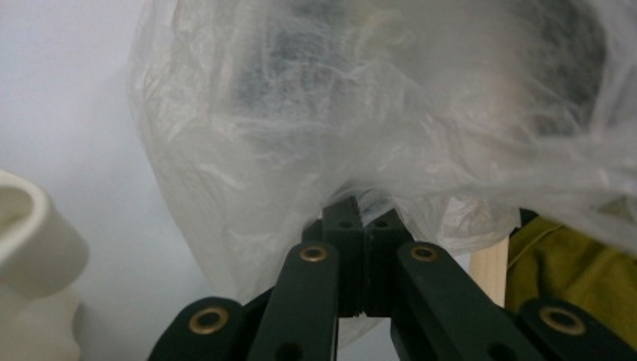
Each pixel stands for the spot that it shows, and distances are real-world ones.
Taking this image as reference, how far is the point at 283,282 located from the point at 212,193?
3.95 inches

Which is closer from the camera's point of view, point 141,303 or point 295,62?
point 141,303

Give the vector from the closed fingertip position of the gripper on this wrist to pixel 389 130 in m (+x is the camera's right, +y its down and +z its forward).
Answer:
(0.026, -0.032, 0.048)

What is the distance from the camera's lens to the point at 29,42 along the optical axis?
0.212 meters

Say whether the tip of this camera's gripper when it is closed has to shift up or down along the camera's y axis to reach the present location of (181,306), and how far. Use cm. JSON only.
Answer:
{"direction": "down", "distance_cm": 4.5}

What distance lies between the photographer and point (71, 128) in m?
0.181

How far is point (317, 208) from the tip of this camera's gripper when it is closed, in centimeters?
1.8

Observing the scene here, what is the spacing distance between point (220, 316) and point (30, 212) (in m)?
0.047

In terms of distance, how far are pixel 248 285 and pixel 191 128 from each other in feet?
0.293

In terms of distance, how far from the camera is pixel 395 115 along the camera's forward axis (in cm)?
16.5

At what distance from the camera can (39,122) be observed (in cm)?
17.9

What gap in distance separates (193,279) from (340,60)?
0.132 m

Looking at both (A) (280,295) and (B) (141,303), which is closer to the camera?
(A) (280,295)

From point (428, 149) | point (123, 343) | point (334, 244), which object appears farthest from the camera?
point (428, 149)

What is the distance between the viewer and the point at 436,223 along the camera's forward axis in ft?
0.438

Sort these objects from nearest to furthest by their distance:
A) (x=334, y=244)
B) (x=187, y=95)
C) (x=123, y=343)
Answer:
(x=334, y=244) → (x=123, y=343) → (x=187, y=95)

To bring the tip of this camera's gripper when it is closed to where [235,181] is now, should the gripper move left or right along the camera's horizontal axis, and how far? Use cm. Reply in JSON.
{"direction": "left", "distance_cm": 4.9}

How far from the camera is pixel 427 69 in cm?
17.6

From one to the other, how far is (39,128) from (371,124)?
7.07 inches

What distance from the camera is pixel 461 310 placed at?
5.5 centimetres

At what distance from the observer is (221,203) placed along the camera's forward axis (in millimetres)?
151

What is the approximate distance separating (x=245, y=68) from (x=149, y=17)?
0.335 ft

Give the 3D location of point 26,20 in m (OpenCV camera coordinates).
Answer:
(-0.201, -0.110, 0.224)

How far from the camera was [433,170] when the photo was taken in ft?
0.469

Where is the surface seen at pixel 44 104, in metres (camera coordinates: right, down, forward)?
(-0.158, -0.044, 0.186)

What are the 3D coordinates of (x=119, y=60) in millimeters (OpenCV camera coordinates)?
(-133, -80, 216)

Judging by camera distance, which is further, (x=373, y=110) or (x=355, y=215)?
(x=373, y=110)
